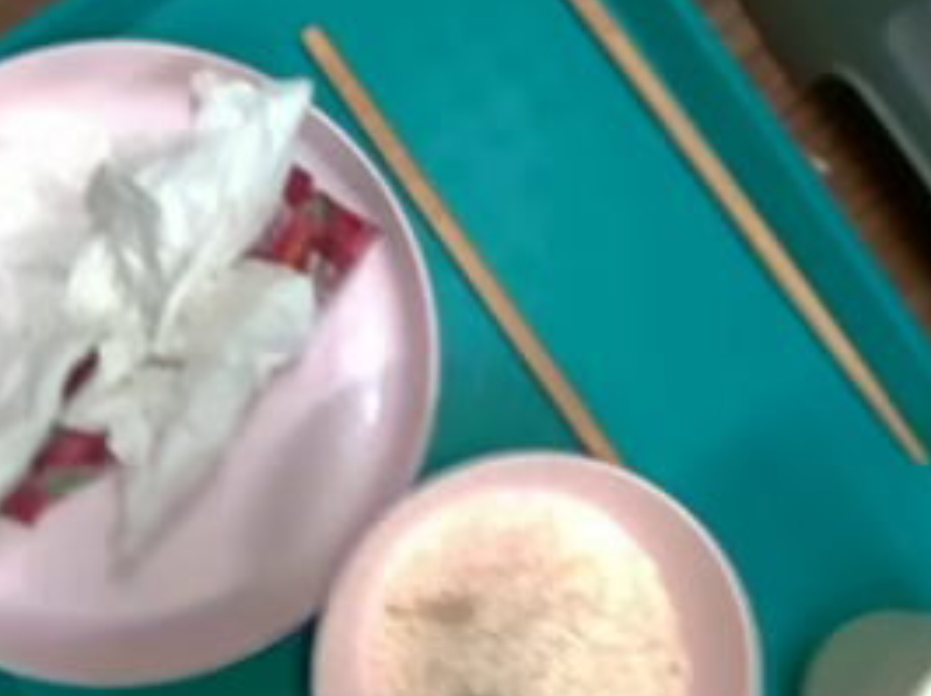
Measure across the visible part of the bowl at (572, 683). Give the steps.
Actual size ≈ 12.1 cm
Opposite edges: (313, 683), (757, 683)
Apparent size = 757 - 313 = 444 px
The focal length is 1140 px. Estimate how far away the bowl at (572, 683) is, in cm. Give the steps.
Depth = focal length * actual size / apparent size = 1140 * 12.1 / 444 = 31.1 cm
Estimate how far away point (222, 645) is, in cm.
33.3
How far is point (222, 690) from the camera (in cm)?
34.7
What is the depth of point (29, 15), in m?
0.361
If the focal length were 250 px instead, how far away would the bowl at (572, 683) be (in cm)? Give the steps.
Depth = focal length * actual size / apparent size = 250 * 12.1 / 444 = 6.8 cm
